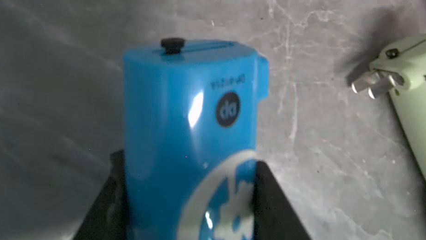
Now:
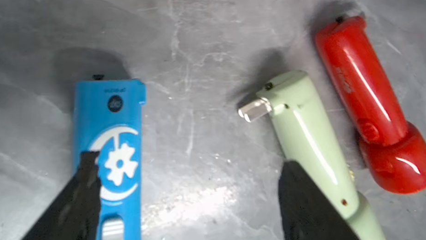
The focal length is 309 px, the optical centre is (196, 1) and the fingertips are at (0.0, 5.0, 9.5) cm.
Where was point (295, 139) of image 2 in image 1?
out of view
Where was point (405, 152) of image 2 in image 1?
out of view
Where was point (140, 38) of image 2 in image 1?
out of view
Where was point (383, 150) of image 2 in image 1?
out of view
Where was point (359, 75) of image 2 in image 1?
out of view
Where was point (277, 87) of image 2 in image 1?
[407, 54]
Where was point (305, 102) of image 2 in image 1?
out of view
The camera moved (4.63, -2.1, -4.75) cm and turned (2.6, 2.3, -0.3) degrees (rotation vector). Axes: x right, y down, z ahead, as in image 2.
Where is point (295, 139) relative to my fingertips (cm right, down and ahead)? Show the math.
Same point in image 1: out of view, so can't triangulate
Depth ≈ 20.1 cm
Right of the camera ≈ 6.5 cm
Down from the camera ≈ 8.4 cm
Offset = (right, down, depth) - fingertips = (6.5, 8.4, 20.1) - (0.0, 5.0, 9.5) = (6.5, 3.4, 10.6) cm
Between the fingers? no
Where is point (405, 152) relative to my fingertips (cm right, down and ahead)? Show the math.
Same point in image 1: out of view, so can't triangulate
Depth ≈ 21.8 cm
Right of the camera ≈ 14.8 cm
Down from the camera ≈ 10.0 cm
Offset = (right, down, depth) - fingertips = (14.8, 10.0, 21.8) - (0.0, 5.0, 9.5) = (14.8, 5.0, 12.3) cm
Between the fingers? no
